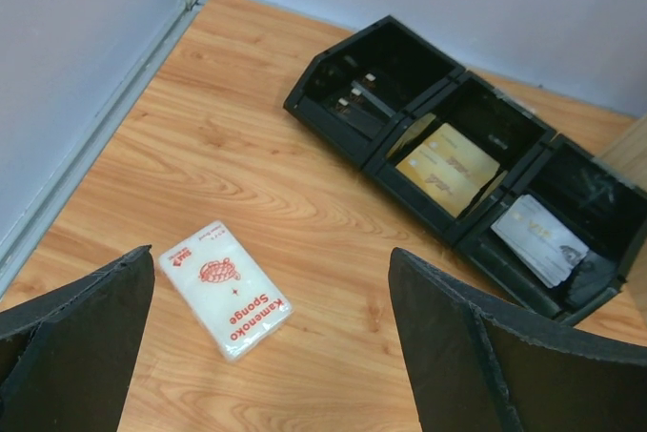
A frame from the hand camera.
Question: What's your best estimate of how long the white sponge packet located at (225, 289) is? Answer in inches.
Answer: 4.4 in.

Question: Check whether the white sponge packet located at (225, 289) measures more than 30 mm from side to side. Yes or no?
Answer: Yes.

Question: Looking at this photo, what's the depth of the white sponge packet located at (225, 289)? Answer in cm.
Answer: 35.5 cm.

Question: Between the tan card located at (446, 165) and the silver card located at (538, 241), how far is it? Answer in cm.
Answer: 12.8 cm.

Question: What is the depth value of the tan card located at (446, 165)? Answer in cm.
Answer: 48.7 cm.

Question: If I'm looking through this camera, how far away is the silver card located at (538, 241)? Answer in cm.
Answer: 44.2 cm.

